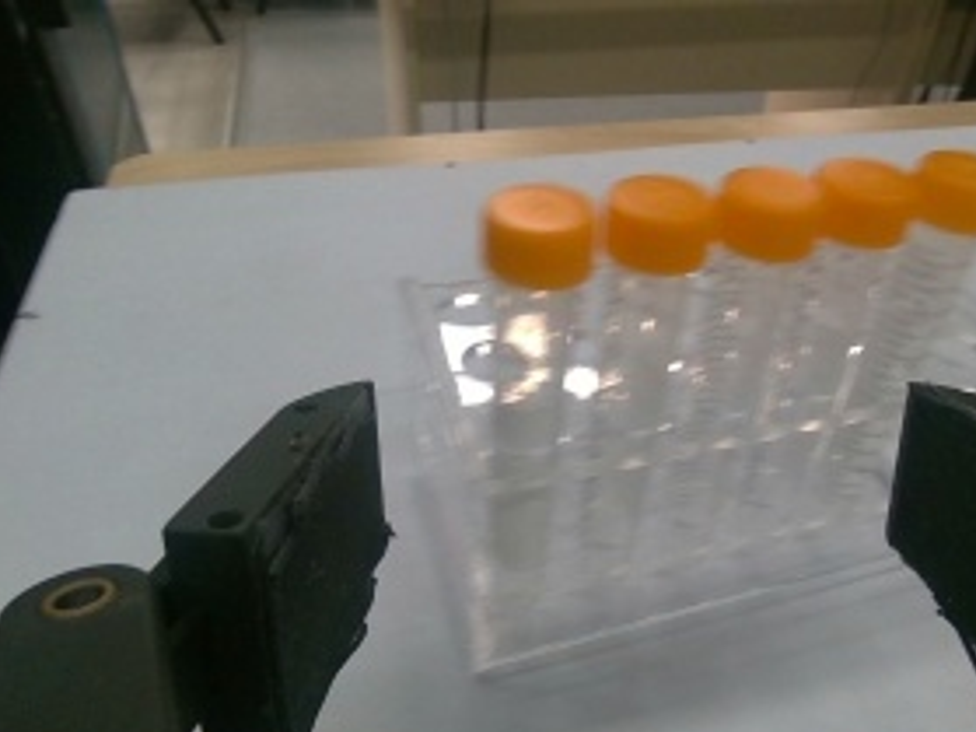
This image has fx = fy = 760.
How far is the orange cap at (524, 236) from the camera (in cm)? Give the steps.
True size ≈ 1.9 cm
Opposite edges: (484, 236), (592, 236)
Apparent size = 592 - 484 = 108 px
Distance from the camera = focal length · true size / apparent size = 760 · 1.9 / 108 = 13.4 cm
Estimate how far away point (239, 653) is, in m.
0.069
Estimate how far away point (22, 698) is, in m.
0.052
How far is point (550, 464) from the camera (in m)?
0.160
